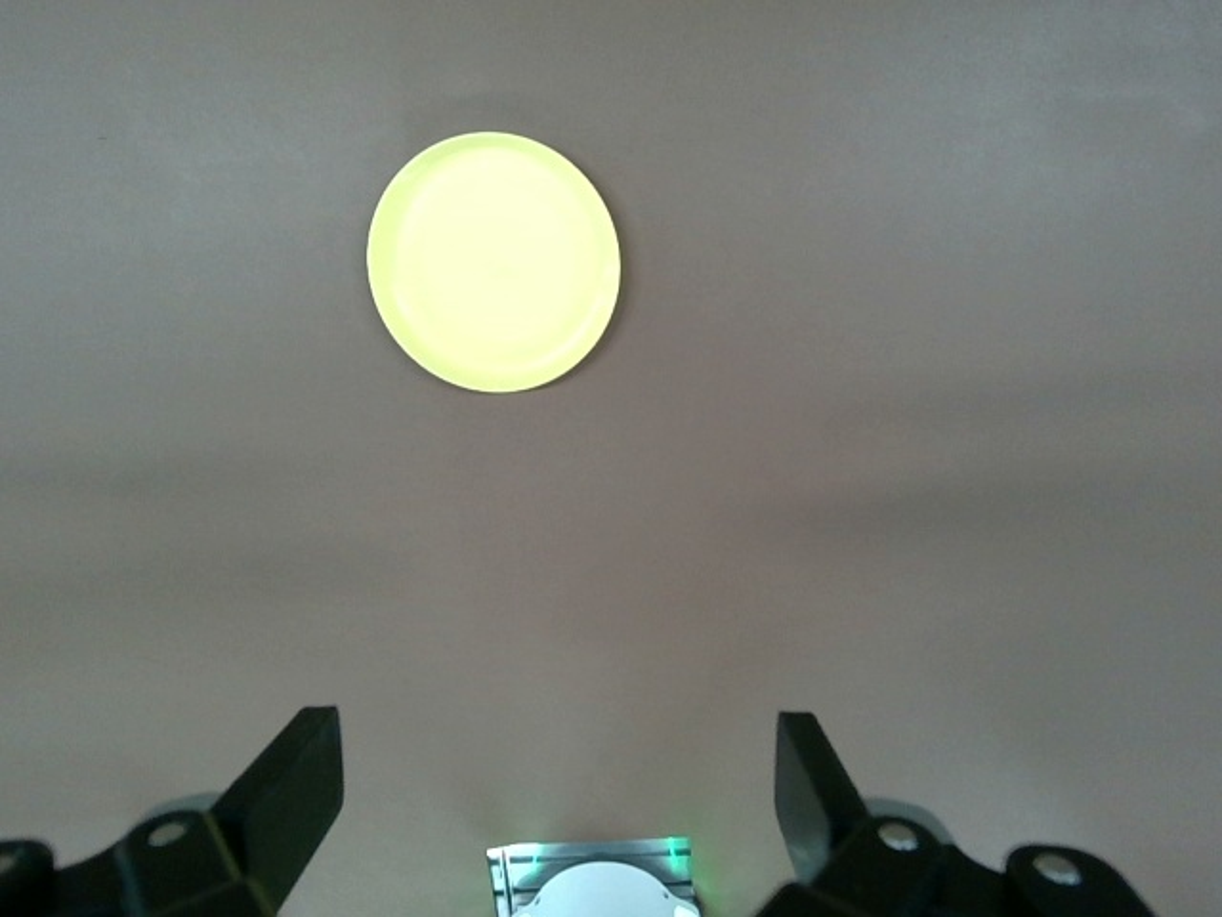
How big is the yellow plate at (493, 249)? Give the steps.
Physical size ≈ 18.8 cm
Edge pixels: (493, 132), (493, 390)
Apparent size = 390 - 132 = 258 px
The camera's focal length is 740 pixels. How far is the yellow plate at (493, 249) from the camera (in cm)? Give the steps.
Distance = focal length · physical size / apparent size = 740 · 18.8 / 258 = 53.9 cm
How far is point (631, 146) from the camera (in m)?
0.536
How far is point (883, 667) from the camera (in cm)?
65.4
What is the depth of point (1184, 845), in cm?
70.7
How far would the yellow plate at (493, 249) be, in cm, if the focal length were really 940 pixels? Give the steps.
Distance = focal length · physical size / apparent size = 940 · 18.8 / 258 = 68.5 cm
